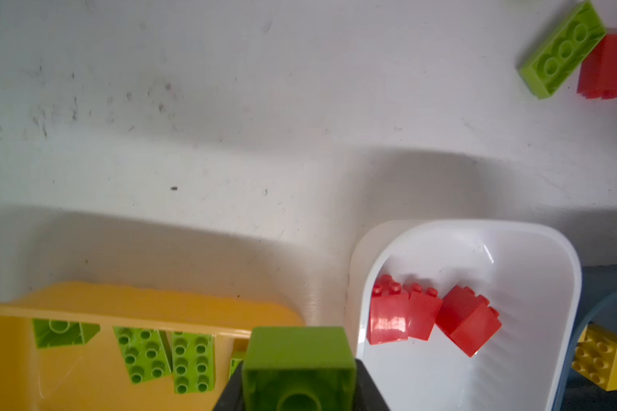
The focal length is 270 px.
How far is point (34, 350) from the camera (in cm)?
21.0
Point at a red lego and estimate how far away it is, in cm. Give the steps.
Position in the image: (469, 323)
Endpoints: (448, 336), (486, 298)
Span in the image = √((486 - 448)² + (336 - 298)²) = 54 px
Real span ≈ 4.4 cm
Distance from the camera = focal length × real span / span in the image = 270 × 4.4 / 54 = 22.0 cm
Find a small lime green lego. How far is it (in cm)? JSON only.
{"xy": [577, 35], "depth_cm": 21.8}
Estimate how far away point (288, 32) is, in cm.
19.6
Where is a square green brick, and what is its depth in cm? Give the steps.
Position in the image: (144, 344)
Endpoints: (122, 356), (167, 344)
Span in the image = √((167 - 122)² + (356 - 344)²) = 47 px
Real span ≈ 3.5 cm
Distance from the camera = focal length × real span / span in the image = 270 × 3.5 / 47 = 20.1 cm
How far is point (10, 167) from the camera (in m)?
0.189
